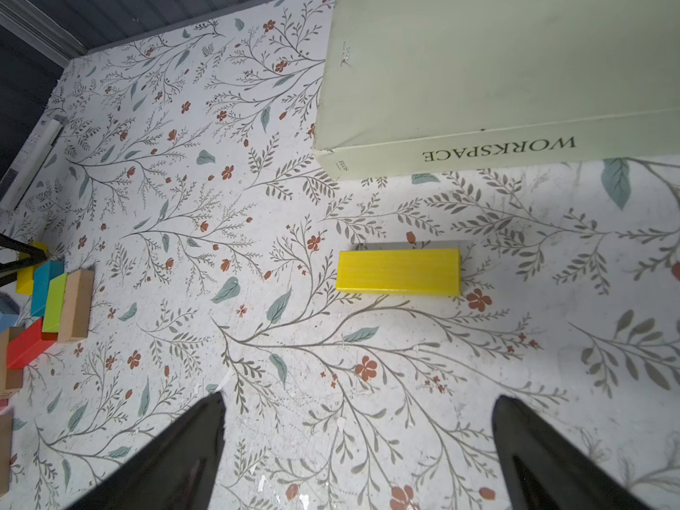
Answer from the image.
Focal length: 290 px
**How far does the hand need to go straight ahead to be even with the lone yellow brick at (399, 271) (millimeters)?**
114 millimeters

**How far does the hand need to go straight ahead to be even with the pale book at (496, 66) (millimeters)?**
162 millimeters

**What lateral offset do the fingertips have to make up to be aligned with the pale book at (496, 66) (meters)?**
right: 0.088 meters

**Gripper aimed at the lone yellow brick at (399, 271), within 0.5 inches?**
no

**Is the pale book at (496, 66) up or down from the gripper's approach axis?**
up

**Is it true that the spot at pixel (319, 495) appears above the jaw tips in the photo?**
no

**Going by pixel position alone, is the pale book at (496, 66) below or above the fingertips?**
above

